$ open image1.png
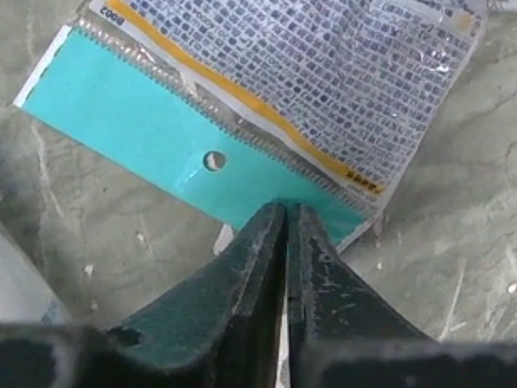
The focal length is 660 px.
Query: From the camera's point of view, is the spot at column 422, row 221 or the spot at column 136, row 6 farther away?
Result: the spot at column 422, row 221
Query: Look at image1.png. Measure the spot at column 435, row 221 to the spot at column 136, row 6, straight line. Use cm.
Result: 8.7 centimetres
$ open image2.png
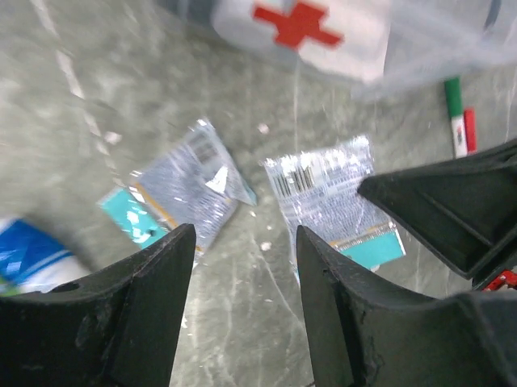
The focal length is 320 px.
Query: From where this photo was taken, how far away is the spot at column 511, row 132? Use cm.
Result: 31.8 centimetres
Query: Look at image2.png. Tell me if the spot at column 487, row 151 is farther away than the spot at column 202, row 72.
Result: no
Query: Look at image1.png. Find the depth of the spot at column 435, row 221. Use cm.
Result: 16.1 centimetres
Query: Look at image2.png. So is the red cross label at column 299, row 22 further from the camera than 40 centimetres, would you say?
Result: no
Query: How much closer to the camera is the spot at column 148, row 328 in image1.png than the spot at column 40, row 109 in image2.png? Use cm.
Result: 13.0 centimetres
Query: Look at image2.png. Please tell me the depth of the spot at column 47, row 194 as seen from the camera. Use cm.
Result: 21.6 centimetres
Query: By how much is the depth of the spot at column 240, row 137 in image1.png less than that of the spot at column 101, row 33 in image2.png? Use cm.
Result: 7.6 centimetres
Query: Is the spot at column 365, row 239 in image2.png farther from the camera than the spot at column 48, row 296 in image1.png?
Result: yes
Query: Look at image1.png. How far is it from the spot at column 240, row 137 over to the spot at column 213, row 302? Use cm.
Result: 5.8 centimetres
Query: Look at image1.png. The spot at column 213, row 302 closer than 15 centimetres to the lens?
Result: yes
